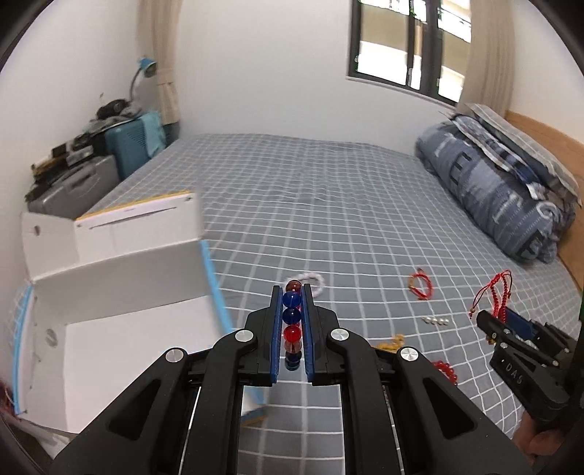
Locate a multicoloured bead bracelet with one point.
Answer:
(292, 322)

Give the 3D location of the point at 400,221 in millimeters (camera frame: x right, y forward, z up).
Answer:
(343, 637, 56)

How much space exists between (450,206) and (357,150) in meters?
0.55

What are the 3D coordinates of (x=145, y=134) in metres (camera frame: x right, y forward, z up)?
(-0.741, 0.880, 0.539)

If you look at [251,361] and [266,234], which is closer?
[251,361]

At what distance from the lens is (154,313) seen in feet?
1.03

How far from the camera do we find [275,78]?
95.7cm

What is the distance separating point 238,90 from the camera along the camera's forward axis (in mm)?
1004

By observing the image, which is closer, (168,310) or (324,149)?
(168,310)

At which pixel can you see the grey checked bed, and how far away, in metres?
(329, 205), 0.687 metres

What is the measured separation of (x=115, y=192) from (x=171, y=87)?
702 mm

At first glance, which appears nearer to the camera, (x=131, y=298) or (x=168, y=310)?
(x=131, y=298)

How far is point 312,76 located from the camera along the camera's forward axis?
0.94m

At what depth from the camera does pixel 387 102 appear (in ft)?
3.18

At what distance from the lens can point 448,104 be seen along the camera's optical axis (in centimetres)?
90.3

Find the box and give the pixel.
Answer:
(120, 292)

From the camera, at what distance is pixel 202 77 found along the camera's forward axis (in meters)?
0.95

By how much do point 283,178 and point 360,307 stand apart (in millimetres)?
599

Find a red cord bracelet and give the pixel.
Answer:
(422, 287)

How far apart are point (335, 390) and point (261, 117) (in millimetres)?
1234

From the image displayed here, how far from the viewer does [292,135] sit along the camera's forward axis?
3.755 feet
